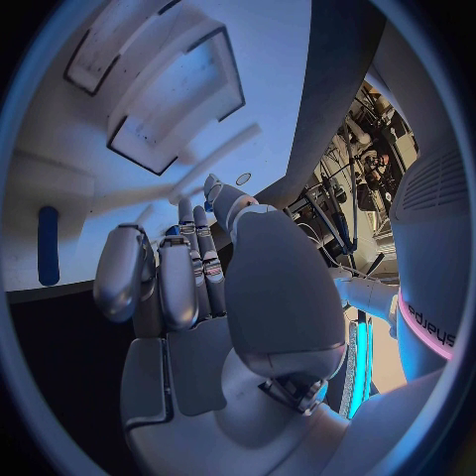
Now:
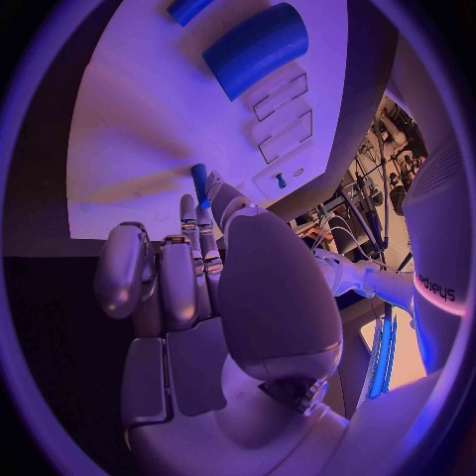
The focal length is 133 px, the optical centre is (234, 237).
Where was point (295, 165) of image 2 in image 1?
[236, 168]
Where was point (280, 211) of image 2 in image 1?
hidden
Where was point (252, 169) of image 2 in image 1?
[157, 183]
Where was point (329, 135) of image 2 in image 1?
[290, 120]
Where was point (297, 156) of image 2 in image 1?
[238, 153]
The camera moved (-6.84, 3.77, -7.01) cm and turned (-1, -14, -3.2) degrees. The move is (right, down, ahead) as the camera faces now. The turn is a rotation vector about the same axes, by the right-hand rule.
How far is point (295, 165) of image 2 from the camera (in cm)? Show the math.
Same point in image 1: (236, 168)
Lens distortion: too large to triangulate
Depth ≈ 21.5 cm
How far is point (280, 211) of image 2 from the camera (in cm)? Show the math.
Same point in image 1: hidden, so can't triangulate
Depth ≈ 45.2 cm
